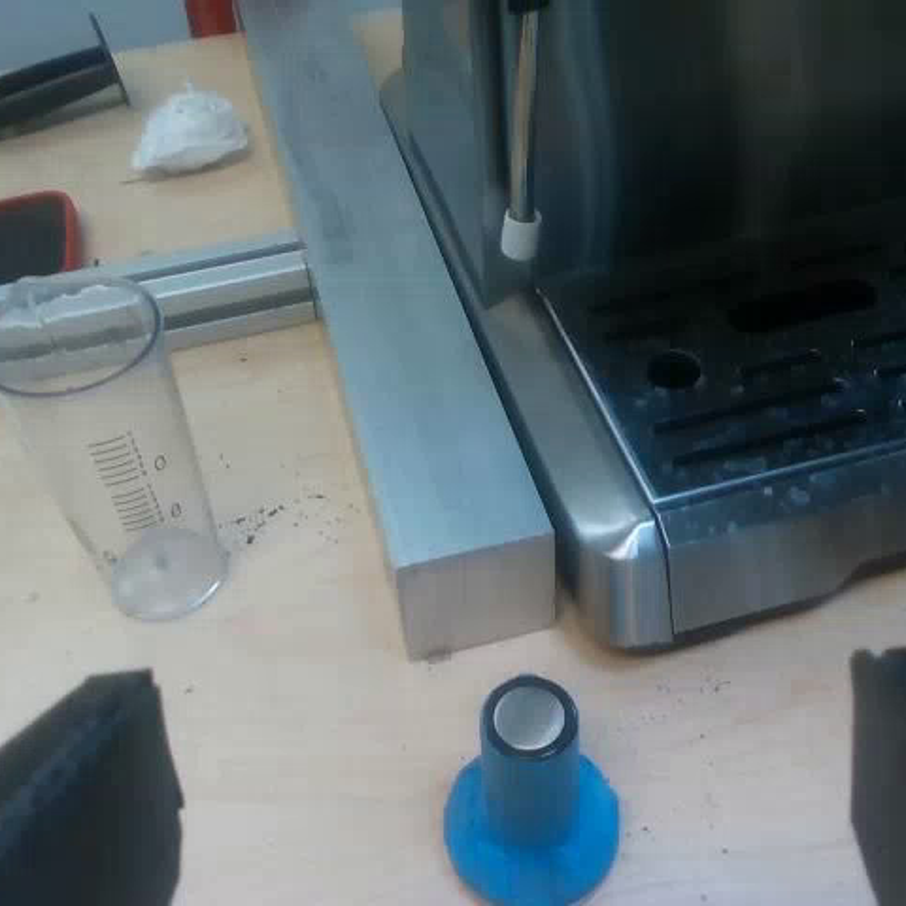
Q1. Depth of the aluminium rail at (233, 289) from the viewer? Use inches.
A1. 18.9 in.

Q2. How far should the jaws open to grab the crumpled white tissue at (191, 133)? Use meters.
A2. 0.053 m.

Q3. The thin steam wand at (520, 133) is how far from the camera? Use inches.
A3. 14.4 in.

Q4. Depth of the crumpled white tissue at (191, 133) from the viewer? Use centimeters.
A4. 57.2 cm.

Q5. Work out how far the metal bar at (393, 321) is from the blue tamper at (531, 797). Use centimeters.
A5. 18.8 cm.

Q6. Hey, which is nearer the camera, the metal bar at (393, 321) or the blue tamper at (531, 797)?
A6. The blue tamper.

